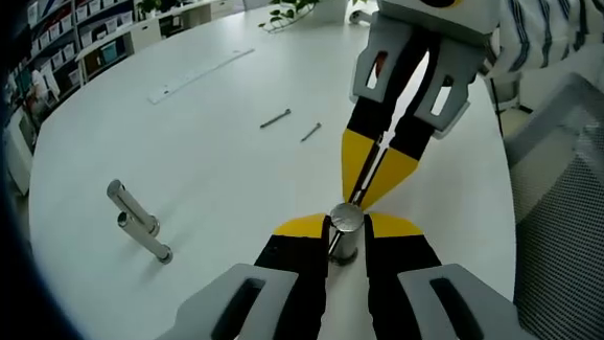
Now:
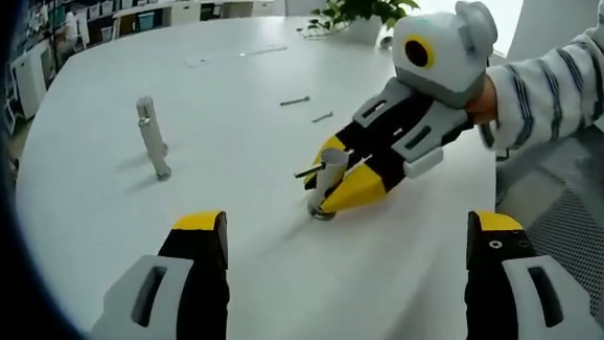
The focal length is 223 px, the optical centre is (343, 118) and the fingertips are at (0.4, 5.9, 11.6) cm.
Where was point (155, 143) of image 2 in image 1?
[141, 234]
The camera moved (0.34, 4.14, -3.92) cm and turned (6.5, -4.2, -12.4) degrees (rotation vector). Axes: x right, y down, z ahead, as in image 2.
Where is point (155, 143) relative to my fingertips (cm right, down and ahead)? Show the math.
Match in image 1: (141, 234)
Lens distortion: too large to triangulate
Estimated depth ~ 14.3 cm
Right of the camera ~ -16.7 cm
Down from the camera ~ 2.2 cm
Offset = (right, down, depth) - fingertips = (-16.7, 2.2, 14.3) - (0.4, 5.9, 11.6) = (-17.1, -3.7, 2.7) cm
Would the fingertips close on that exact spot? no
